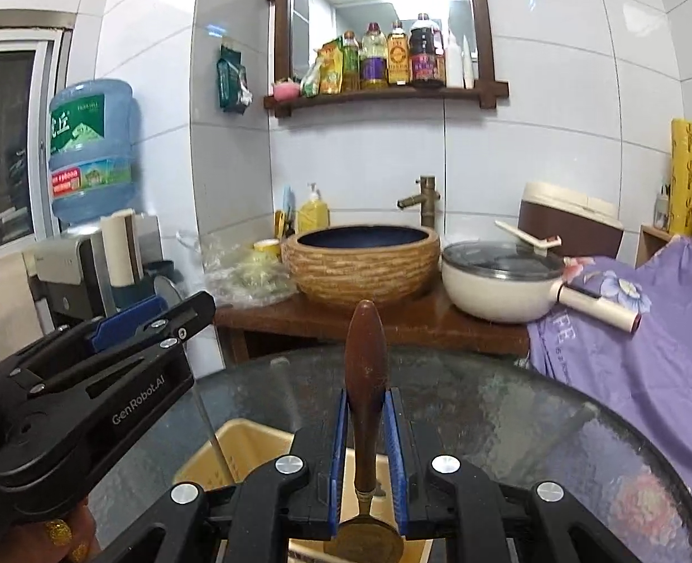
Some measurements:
In camera coordinates, pixel (102, 466) has a depth of seven centimetres.
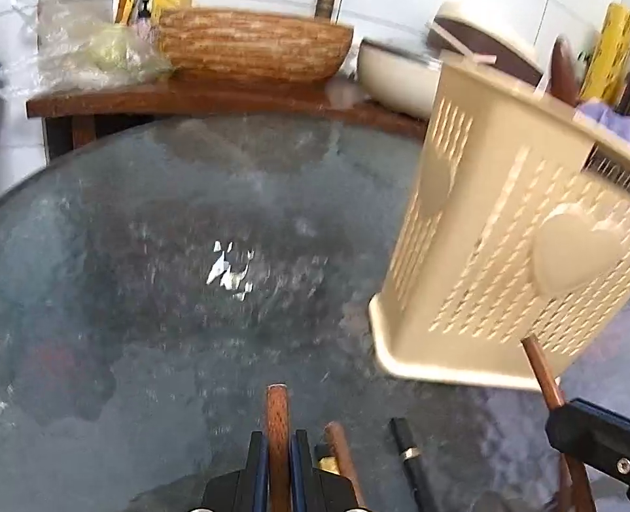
In camera coordinates, pixel (19, 378) has a depth of fifteen centimetres.
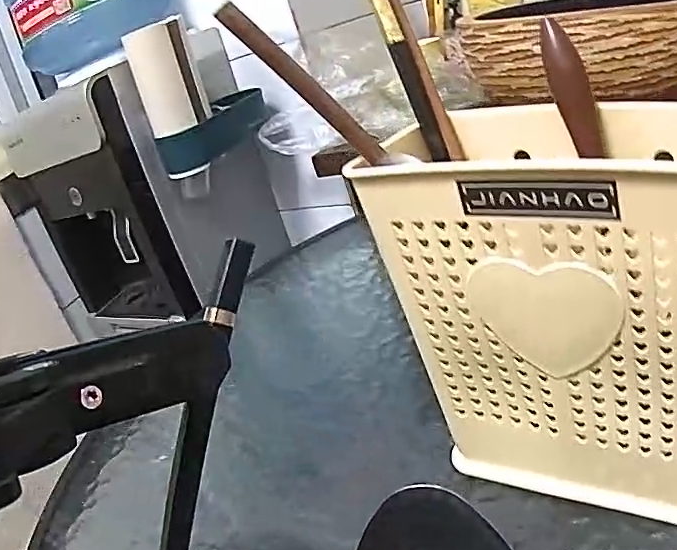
In camera coordinates, pixel (152, 303) has a depth of one hundred three centimetres.
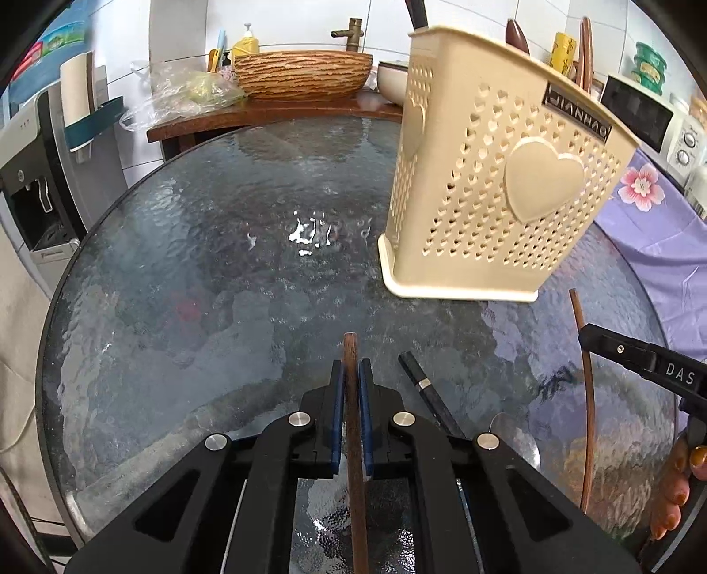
In camera coordinates, pixel (137, 243) has a depth of nineteen centimetres.
